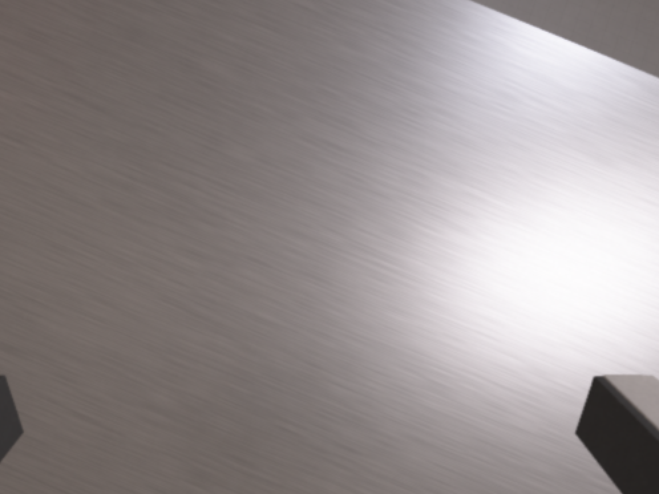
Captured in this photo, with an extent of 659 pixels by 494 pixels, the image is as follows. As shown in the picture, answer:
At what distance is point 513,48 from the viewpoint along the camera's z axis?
24.6 cm

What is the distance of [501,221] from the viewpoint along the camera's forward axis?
0.225 meters

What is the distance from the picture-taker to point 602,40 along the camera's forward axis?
53.11 inches

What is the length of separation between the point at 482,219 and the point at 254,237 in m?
0.112

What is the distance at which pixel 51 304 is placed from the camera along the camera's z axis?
0.617 feet

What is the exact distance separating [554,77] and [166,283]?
0.224m

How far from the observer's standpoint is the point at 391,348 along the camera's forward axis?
205mm

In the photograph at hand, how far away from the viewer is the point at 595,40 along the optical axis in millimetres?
1346

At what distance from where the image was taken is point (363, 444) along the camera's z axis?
0.637ft

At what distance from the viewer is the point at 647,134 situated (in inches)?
9.69

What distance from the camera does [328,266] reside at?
209mm

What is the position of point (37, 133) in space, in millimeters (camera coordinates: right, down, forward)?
(-139, -54, 203)

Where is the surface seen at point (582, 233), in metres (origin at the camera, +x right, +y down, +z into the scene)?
(0.125, -0.006, 0.230)

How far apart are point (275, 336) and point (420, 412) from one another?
75mm

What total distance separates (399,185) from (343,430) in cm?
11.9

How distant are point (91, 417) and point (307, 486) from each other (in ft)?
0.326

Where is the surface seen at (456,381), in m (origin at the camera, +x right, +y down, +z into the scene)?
(0.058, 0.063, 0.206)
